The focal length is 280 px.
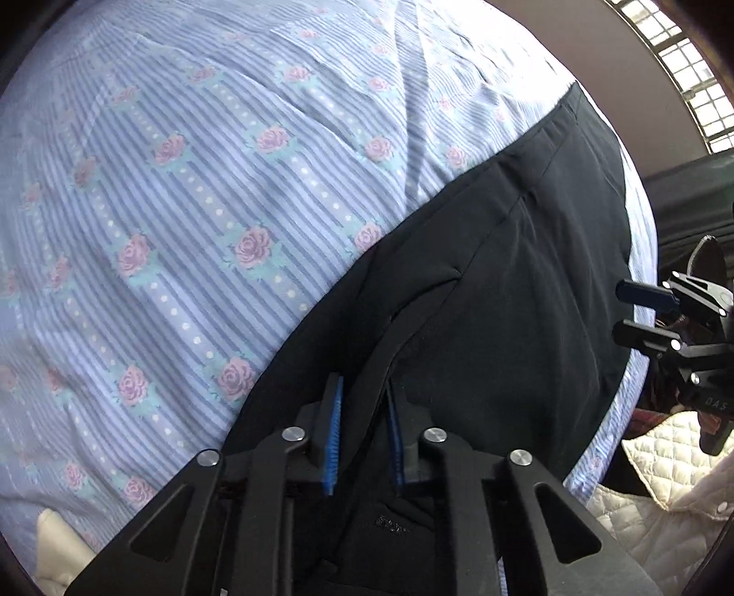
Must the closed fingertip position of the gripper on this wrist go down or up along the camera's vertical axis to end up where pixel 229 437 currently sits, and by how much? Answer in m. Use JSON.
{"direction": "down", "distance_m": 0.027}

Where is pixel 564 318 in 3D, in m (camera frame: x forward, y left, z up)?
(0.177, -0.157, -0.007)

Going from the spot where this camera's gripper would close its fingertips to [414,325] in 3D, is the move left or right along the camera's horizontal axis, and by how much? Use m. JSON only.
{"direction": "right", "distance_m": 0.024}

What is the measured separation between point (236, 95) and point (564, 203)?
292mm

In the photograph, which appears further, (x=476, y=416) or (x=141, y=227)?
(x=476, y=416)

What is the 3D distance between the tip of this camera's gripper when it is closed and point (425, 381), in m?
0.03

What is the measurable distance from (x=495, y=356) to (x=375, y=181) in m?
0.12

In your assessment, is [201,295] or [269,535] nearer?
[269,535]

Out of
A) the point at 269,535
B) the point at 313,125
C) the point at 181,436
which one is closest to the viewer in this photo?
the point at 269,535

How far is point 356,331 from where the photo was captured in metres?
0.13

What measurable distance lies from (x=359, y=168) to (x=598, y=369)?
273 millimetres

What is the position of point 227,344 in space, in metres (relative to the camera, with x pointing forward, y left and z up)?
(0.119, 0.064, -0.016)

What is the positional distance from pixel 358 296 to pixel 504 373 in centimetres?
10.2

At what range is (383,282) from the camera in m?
0.13

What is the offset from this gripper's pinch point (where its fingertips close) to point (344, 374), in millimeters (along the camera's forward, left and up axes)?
(-6, 8, 5)

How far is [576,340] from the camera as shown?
17.9cm

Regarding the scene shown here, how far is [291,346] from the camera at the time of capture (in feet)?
0.42

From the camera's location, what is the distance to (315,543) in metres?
0.11

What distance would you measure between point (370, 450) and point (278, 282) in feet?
0.31

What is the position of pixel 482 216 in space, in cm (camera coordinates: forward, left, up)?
(15.8, -7.5, 5.9)

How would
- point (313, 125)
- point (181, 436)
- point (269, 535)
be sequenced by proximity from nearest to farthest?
point (269, 535), point (181, 436), point (313, 125)

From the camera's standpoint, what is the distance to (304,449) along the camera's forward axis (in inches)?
2.77

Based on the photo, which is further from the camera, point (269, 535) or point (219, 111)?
point (219, 111)

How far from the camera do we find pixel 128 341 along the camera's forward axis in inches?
3.87

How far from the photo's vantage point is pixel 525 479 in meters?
0.05

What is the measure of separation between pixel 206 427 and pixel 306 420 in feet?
0.21

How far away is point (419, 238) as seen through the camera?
14.3cm
